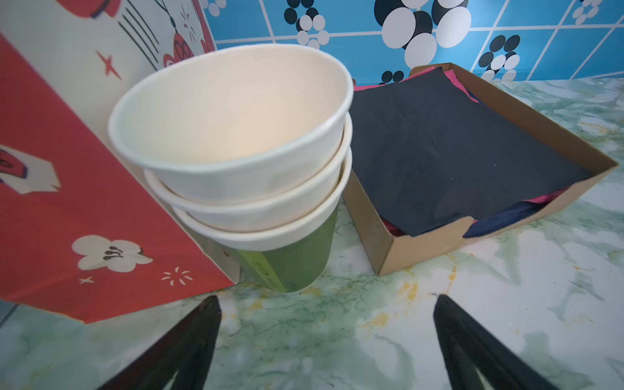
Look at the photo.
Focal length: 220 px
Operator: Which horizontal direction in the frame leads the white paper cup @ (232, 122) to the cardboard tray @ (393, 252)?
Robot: Right
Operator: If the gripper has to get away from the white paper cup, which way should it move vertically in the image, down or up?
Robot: Down
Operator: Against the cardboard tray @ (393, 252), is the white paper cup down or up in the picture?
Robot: Up
